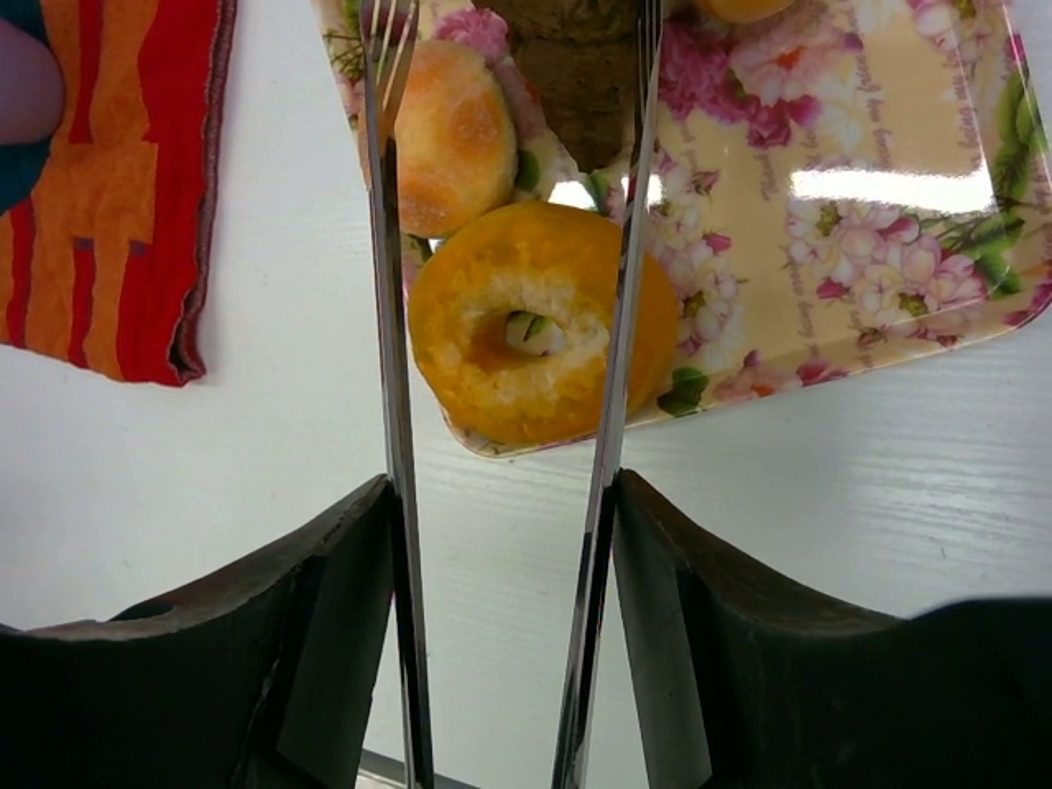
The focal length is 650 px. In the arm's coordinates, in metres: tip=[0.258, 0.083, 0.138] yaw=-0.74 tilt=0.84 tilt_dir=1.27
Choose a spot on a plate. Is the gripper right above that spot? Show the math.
Plate: pixel (852, 196)
Spot straight below the gripper: (626, 419)
Gap right in the picture ≈ 0.070 m
Gap up in the picture ≈ 0.075 m
Picture right, in the arm's axes = (cos(yaw), sin(yaw)) = (cos(-0.74), sin(-0.74)) = (0.738, -0.674)
Picture up, in the arm's axes = (-sin(yaw), cos(yaw)) = (0.674, 0.738)
Move = gap right × picture right + gap up × picture up = 0.070 × (0.738, -0.674) + 0.075 × (0.674, 0.738) = (0.102, 0.008) m
New position = tip + move = (0.258, 0.083) + (0.102, 0.008) = (0.360, 0.091) m
Length of the move = √(0.102² + 0.008²) = 0.102 m
Lined up (within 0.02 m)? 0.102 ≥ 0.02, so no
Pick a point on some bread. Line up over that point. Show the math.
Bread: pixel (454, 132)
Spot straight below the gripper: (626, 419)
Gap right in the picture ≈ -0.053 m
Gap up in the picture ≈ 0.099 m
Picture right, in the arm's axes = (cos(yaw), sin(yaw)) = (cos(-0.74), sin(-0.74)) = (0.738, -0.674)
Picture up, in the arm's axes = (-sin(yaw), cos(yaw)) = (0.674, 0.738)
Move = gap right × picture right + gap up × picture up = -0.053 × (0.738, -0.674) + 0.099 × (0.674, 0.738) = (0.028, 0.109) m
New position = tip + move = (0.258, 0.083) + (0.028, 0.109) = (0.286, 0.192) m
Length of the move = √(0.028² + 0.109²) = 0.113 m
Lined up to begin with (within 0.02 m)? 0.113 ≥ 0.02, so no
